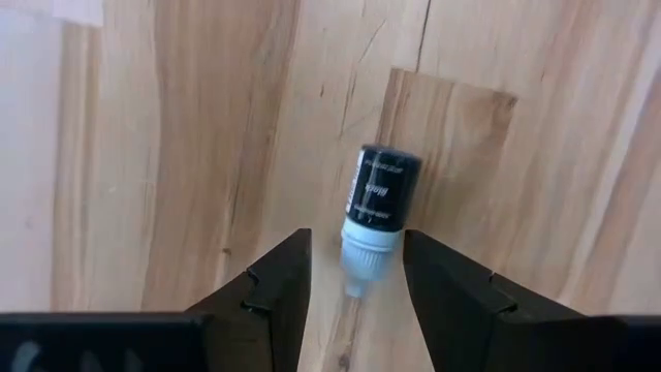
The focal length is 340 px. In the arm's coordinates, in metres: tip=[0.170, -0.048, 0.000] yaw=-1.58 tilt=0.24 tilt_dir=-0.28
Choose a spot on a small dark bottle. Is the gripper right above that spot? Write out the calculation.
Small dark bottle: at (377, 202)
Spot straight below the gripper: (364, 247)
Offset right in the image ≈ 0.002 m
Offset up in the image ≈ 0.017 m
Image right, in the arm's axes = (cos(yaw), sin(yaw)) = (cos(-1.58), sin(-1.58)) = (-0.009, -1.000)
Image up, in the arm's axes = (-sin(yaw), cos(yaw)) = (1.000, -0.009)
Move = offset right · image right + offset up · image up = 0.002 · (-0.009, -1.000) + 0.017 · (1.000, -0.009) = (0.017, -0.002) m
Target = tip + move = (0.170, -0.048) + (0.017, -0.002) = (0.187, -0.050) m
Distance to move = √(0.017² + (-0.002)²) = 0.017 m
Lined up (within 0.02 m)? 0.017 < 0.02, so yes
